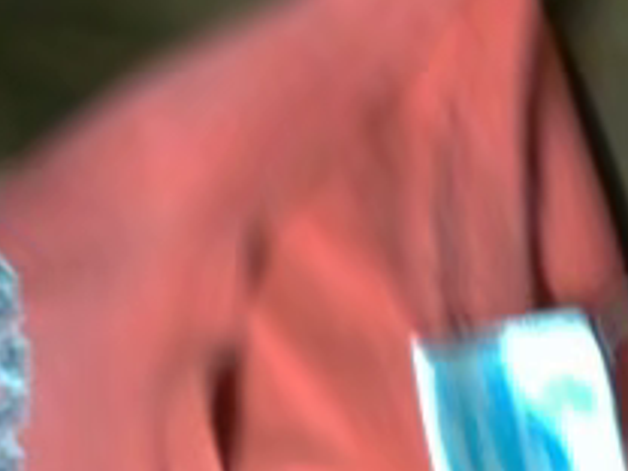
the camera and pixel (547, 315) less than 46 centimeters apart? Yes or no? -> Yes
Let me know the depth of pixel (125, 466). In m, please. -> 0.258 meters from the camera.
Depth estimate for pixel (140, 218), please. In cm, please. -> I'd estimate 26.2 centimeters.
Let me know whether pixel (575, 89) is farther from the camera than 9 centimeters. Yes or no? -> Yes
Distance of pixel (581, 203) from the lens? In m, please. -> Roughly 0.208 meters from the viewpoint.
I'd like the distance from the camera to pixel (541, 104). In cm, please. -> Estimated at 21.5 centimeters.
